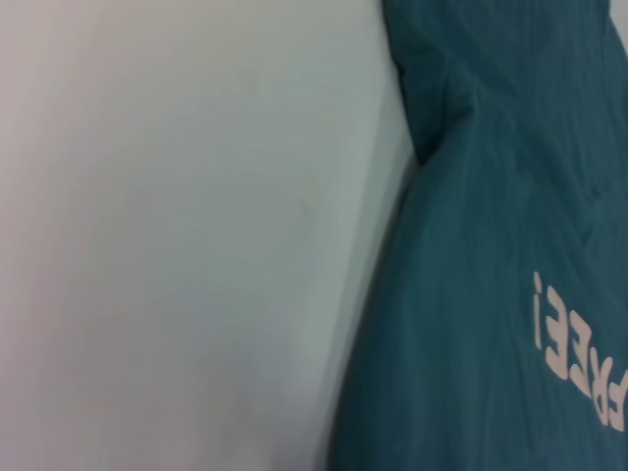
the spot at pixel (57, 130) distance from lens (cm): 14.2
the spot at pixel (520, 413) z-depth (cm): 30.3
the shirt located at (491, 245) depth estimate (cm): 31.1
